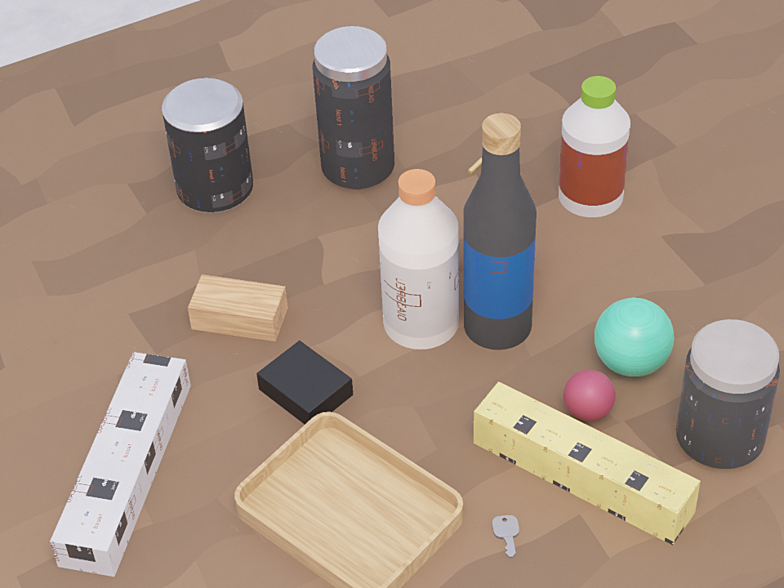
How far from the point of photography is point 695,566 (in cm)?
127.7

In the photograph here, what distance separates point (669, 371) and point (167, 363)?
427mm

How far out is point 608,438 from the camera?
1.31 m

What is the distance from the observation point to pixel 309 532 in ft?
4.29

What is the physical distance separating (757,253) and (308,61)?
512mm

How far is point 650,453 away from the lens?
135.3cm

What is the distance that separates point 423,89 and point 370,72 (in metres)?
0.21

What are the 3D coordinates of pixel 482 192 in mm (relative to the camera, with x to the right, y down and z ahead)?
(72, -82, 1325)

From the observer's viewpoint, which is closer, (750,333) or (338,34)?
(750,333)

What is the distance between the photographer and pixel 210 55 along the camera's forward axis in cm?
172.8

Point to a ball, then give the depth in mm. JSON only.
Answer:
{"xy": [589, 395], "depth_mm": 1348}

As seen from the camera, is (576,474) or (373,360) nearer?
(576,474)

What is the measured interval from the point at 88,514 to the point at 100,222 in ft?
1.21

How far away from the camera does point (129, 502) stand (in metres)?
1.30

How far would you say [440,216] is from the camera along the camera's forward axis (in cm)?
135.5

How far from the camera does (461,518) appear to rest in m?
1.30

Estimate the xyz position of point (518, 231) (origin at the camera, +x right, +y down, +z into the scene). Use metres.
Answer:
(0.103, -0.051, 1.336)

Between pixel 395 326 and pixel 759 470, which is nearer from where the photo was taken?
pixel 759 470

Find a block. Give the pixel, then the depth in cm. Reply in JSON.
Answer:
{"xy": [238, 308], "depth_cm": 143.9}
